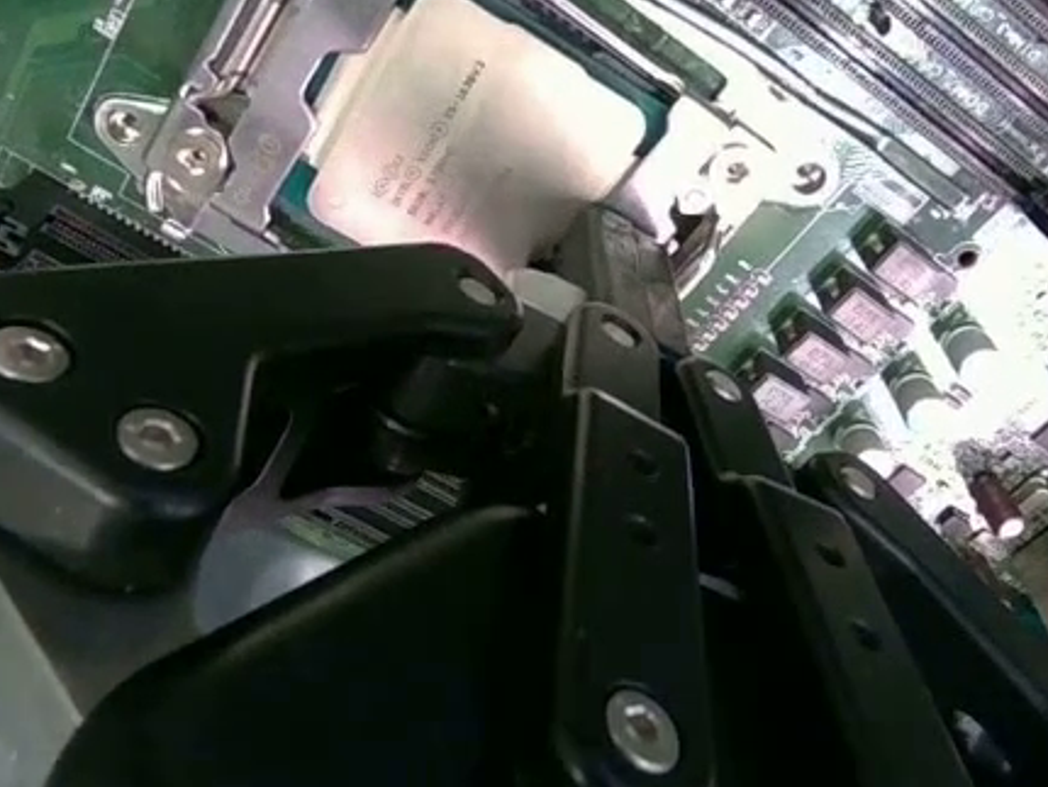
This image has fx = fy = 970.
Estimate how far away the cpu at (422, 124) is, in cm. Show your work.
True size ~ 4.3 cm
Edge pixels: (327, 64), (570, 218)
Apparent size = sqrt((570 - 327)**2 + (218 - 64)**2) = 288 px
Distance from the camera = focal length * true size / apparent size = 970 * 4.3 / 288 = 14.5 cm
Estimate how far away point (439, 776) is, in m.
0.062
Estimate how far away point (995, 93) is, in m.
0.144
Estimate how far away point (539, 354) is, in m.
0.116
